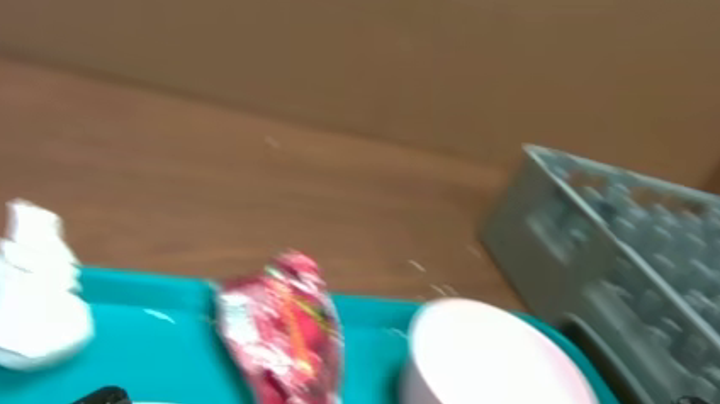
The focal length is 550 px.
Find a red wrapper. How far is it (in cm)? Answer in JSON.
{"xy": [281, 330], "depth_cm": 32.2}
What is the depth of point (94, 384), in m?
0.268
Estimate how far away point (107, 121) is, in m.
0.478
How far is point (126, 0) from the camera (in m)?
0.511
